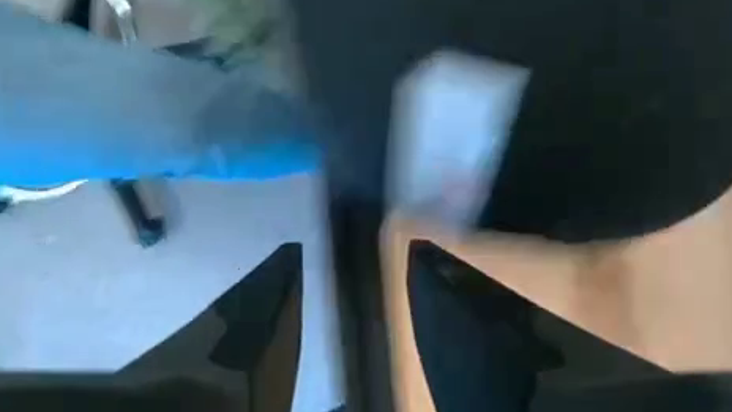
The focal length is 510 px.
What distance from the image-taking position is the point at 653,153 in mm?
150

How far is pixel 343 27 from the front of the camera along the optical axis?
0.146 metres

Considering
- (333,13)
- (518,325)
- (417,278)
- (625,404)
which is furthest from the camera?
(333,13)

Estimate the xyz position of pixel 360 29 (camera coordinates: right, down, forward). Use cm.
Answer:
(-0.2, -5.1, 14.6)

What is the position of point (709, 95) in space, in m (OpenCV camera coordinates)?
(0.092, -0.030, 0.145)

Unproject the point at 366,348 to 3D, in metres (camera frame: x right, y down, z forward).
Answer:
(0.000, 0.043, 0.159)

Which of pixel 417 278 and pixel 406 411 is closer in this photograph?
pixel 417 278

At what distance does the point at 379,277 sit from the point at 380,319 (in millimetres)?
13

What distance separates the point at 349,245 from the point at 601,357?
0.101 metres

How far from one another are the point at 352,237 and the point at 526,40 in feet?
0.247

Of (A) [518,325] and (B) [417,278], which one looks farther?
(B) [417,278]

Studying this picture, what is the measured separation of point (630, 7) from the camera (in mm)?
140

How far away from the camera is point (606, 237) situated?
0.156 m

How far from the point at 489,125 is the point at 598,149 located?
0.101 ft

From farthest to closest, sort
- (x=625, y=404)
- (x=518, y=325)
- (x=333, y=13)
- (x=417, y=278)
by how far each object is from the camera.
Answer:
(x=333, y=13), (x=417, y=278), (x=518, y=325), (x=625, y=404)

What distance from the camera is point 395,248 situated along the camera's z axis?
0.525 feet

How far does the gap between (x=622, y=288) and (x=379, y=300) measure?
0.231 ft

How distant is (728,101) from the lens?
145 millimetres

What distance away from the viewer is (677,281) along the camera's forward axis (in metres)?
0.157

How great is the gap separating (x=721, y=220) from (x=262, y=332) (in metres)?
0.144

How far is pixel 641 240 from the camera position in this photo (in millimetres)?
157

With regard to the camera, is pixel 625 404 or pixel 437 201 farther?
pixel 437 201

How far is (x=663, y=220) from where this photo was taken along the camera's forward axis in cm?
15.3
